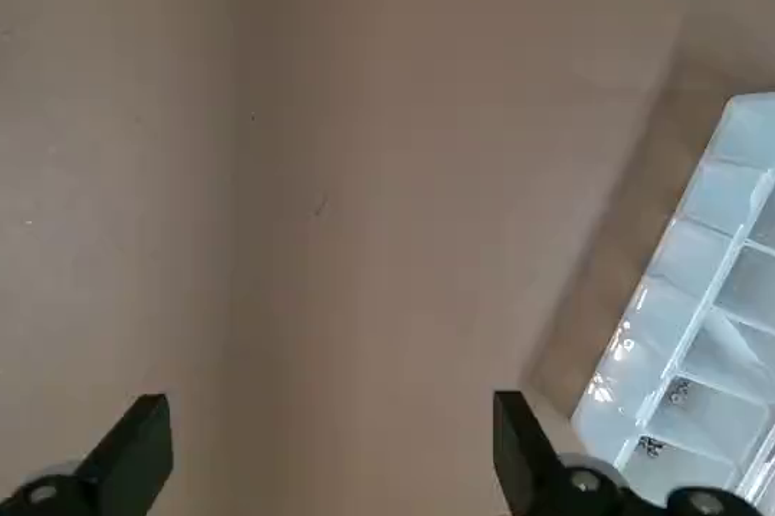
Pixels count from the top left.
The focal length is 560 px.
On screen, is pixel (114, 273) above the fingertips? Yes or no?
yes

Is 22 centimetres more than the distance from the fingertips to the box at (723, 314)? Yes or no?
no

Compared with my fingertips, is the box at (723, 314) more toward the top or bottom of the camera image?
top

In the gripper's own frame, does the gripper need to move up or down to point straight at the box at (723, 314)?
down

